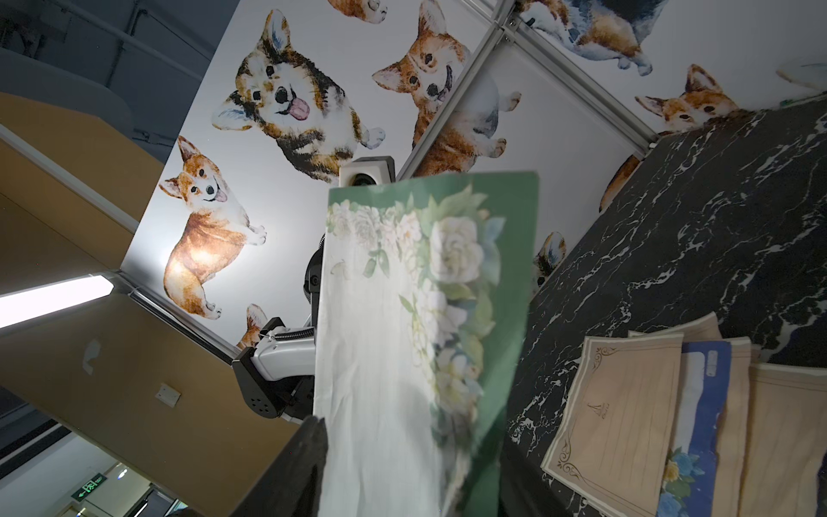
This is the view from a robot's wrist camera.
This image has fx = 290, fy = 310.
gripper tip distance to the tan ruled sheet located at (604, 458): 0.368 metres
